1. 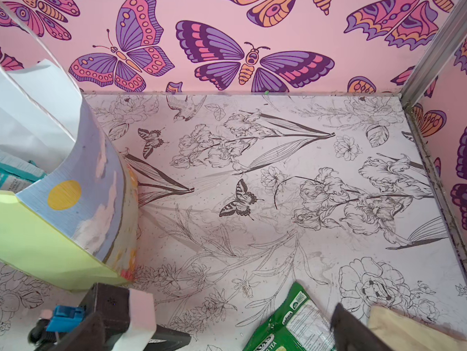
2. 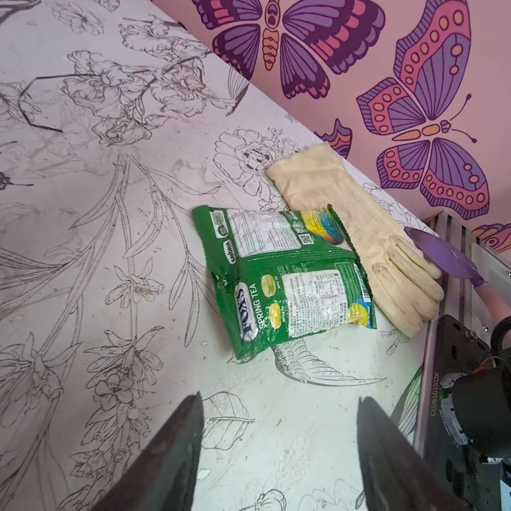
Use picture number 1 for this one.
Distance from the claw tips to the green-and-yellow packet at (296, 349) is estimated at 28.3 cm.
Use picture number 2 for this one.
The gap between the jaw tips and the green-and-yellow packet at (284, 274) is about 14.4 cm.
